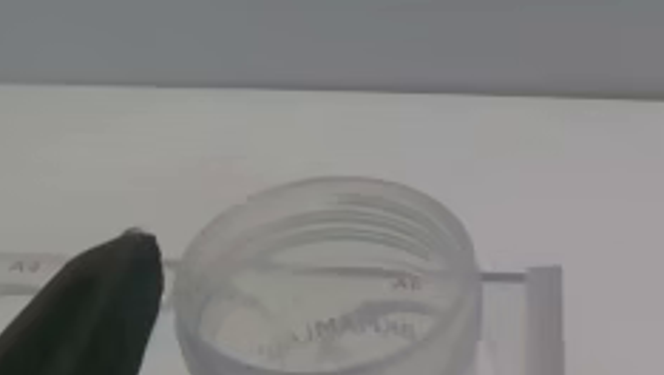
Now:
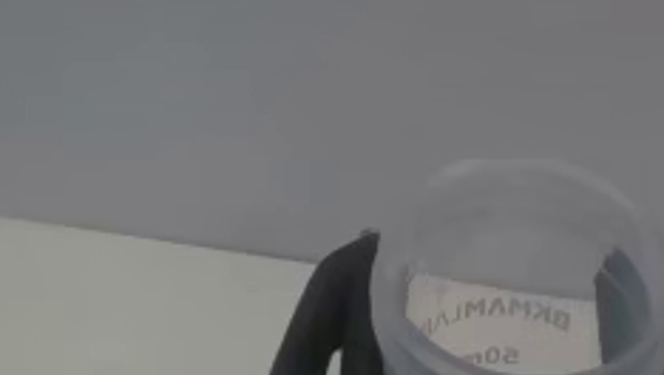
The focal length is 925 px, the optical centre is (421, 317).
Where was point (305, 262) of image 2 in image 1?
[205, 90]
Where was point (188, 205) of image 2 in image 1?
[57, 36]
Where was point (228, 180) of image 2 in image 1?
out of view
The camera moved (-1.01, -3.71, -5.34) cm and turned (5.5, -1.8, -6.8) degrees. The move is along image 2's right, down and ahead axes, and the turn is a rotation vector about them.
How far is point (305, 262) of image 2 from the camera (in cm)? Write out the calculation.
Same point in image 1: (205, 90)
Lens distortion: small
With the camera's turn undone = (205, 90) rotated by (-5.5, 1.8, 6.8) degrees = (262, 162)
Disparity in y = 162 - 262 = -100 px
Pixels from centre = 162 - 317 = -155 px
Depth = (focal length × move down - pixels from centre × move ahead) / disparity = (925 × (-3.71) - (-155) × (-5.34)) / (-100) = (-3431.75 - 827.7) / (-100) = -4259.45 / (-100) = 42.6 cm
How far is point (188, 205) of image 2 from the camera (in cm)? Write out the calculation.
Same point in image 1: (57, 36)
Lens distortion: small
With the camera's turn undone = (57, 36) rotated by (-5.5, 1.8, 6.8) degrees = (128, 95)
Disparity in y = 95 - 205 = -110 px
Pixels from centre = 95 - 317 = -222 px
Depth = (focal length × move down - pixels from centre × move ahead) / disparity = (925 × (-3.71) - (-222) × (-5.34)) / (-110) = (-3431.75 - 1185.48) / (-110) = -4617.23 / (-110) = 42.0 cm
